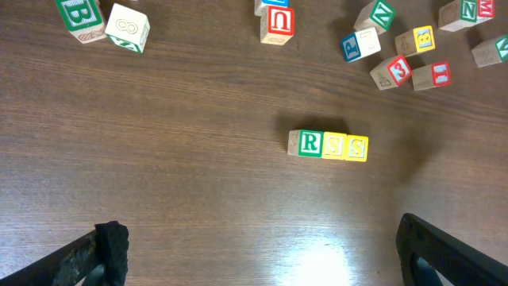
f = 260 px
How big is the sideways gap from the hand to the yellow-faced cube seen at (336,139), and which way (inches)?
Right: 3.8 in.
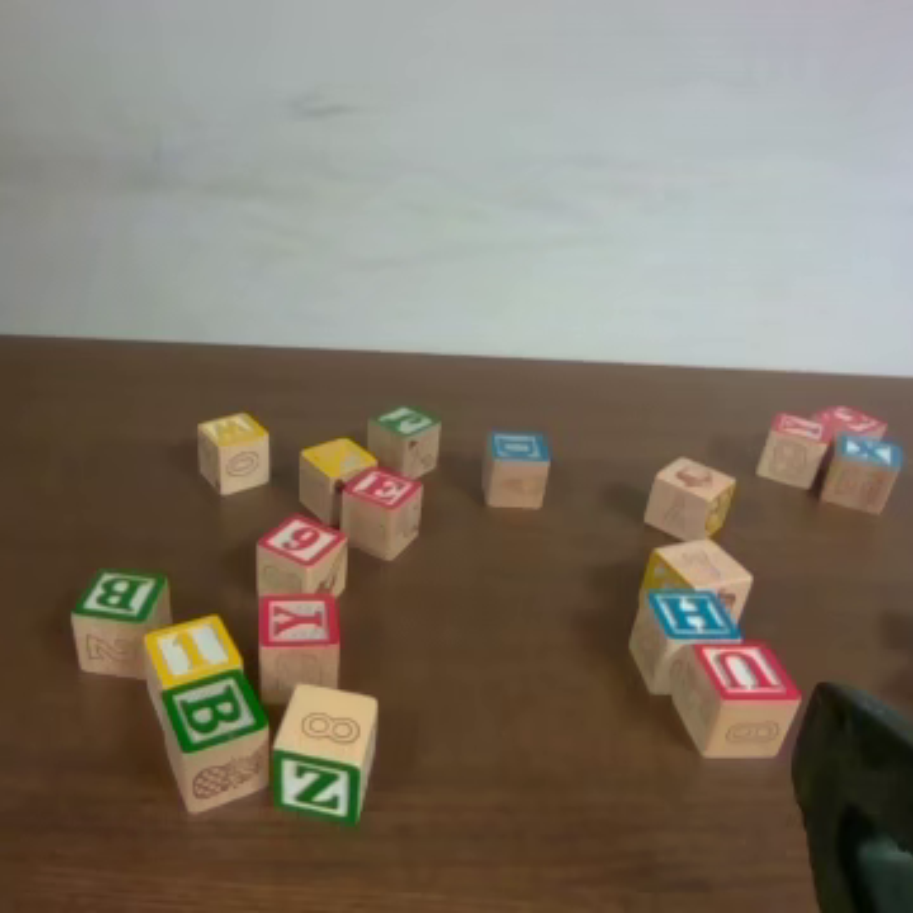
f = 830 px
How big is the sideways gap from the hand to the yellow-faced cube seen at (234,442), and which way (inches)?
Left: 2.2 in.
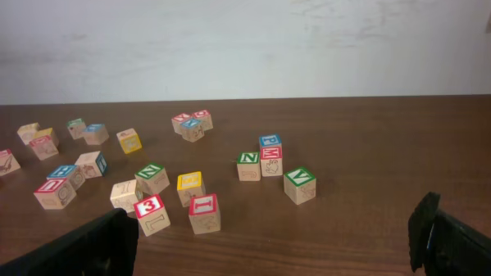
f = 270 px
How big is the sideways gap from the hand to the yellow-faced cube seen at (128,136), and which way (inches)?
Left: 9.2 in.
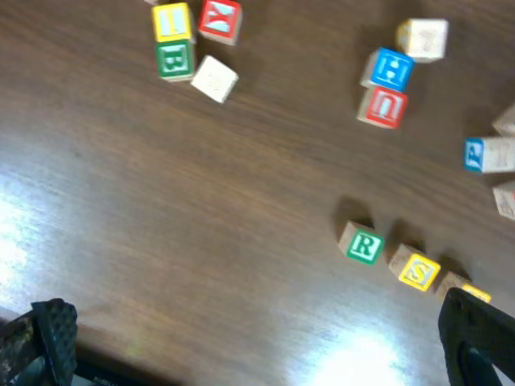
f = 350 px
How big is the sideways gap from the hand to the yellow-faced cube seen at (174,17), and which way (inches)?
Left: 2.5 in.
